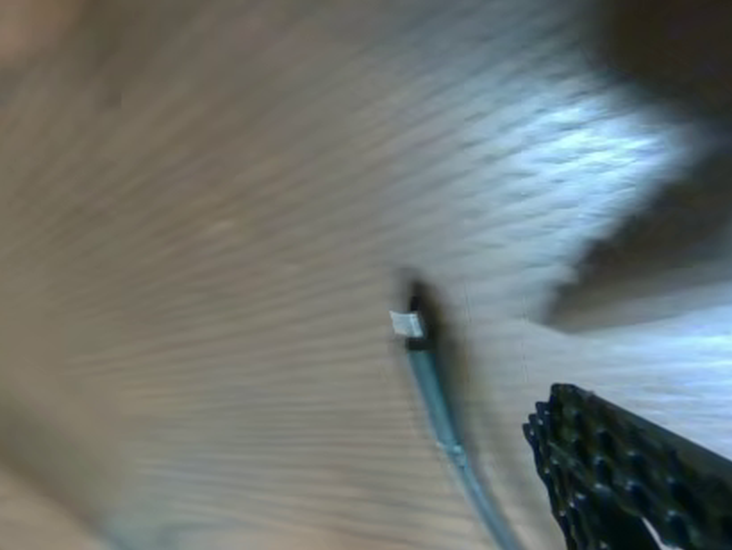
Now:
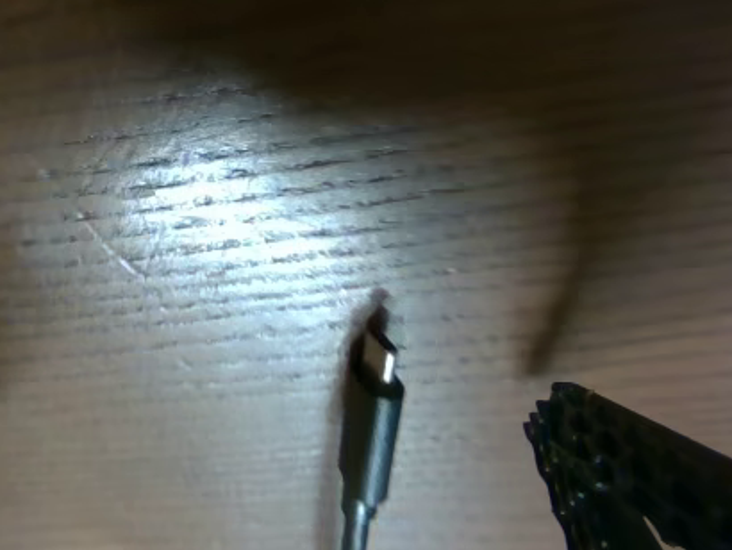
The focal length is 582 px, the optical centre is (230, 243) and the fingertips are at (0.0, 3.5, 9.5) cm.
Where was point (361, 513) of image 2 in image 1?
[442, 451]
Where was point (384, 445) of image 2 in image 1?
[440, 394]
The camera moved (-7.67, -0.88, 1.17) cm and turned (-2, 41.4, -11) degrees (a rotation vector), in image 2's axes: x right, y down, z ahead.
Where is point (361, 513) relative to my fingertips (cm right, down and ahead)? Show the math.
Match in image 1: (442, 451)
Lens distortion: small
With the camera's turn undone = (442, 451) rotated by (2, -41.4, 11) degrees = (-40, 429)
Parallax in x = -40 − 361 = -401 px
Pixels from centre = -40 − 230 = -270 px
Depth = (focal length × move right − pixels from centre × move ahead) ÷ parallax = (582 × (-7.67) − (-270) × 1.17) ÷ (-401) = (-4463.94 − (-315.9)) ÷ (-401) = -4148.04 ÷ (-401) = 10.3 cm
Right of the camera = (x − centre x) × depth ÷ focal length = (361 − 230) × 10.3 ÷ 582 = 2.3 cm
Down from the camera = (y − centre y) × depth ÷ focal length = (513 − 243) × 10.3 ÷ 582 = 4.8 cm
From the fingertips = (right, down, depth) − fingertips = (2.3, 4.8, 10.3) − (0.0, 3.5, 9.5) = (2.3, 1.3, 0.8) cm
Would the fingertips close on that exact spot? maybe
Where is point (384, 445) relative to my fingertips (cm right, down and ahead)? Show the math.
Match in image 1: (440, 394)
Lens distortion: small
With the camera's turn undone = (440, 394) rotated by (2, -41.4, 11) degrees = (-30, 371)
Parallax in x = -30 − 384 = -414 px
Pixels from centre = -30 − 230 = -260 px
Depth = (focal length × move right − pixels from centre × move ahead) ÷ parallax = (582 × (-7.67) − (-260) × 1.17) ÷ (-414) = (-4463.94 − (-304.2)) ÷ (-414) = -4159.74 ÷ (-414) = 10.0 cm
Right of the camera = (x − centre x) × depth ÷ focal length = (384 − 230) × 10.0 ÷ 582 = 2.6 cm
Down from the camera = (y − centre y) × depth ÷ focal length = (445 − 243) × 10.0 ÷ 582 = 3.5 cm
From the fingertips = (right, down, depth) − fingertips = (2.6, 3.5, 10.0) − (0.0, 3.5, 9.5) = (2.6, 0.0, 0.5) cm
Would the fingertips close on that exact spot? maybe
